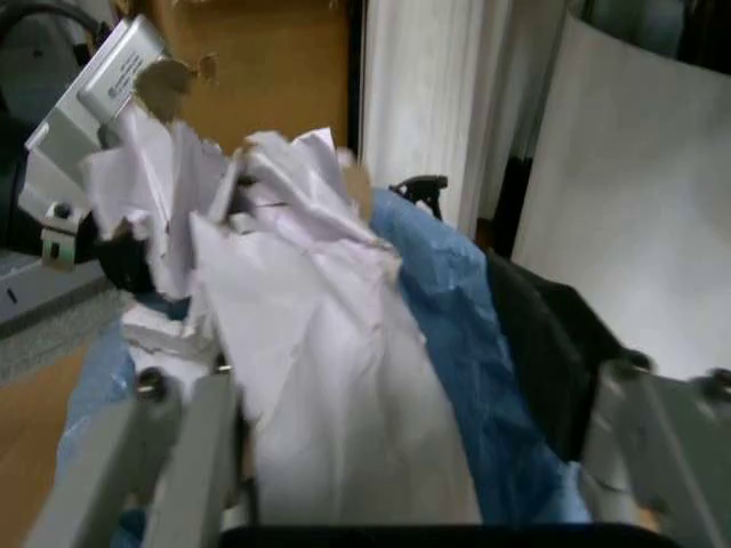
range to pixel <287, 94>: 69.1cm
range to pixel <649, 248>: 38.5cm
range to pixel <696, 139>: 32.9cm
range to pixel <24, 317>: 63.6cm
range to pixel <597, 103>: 39.8cm
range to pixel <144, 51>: 16.4cm
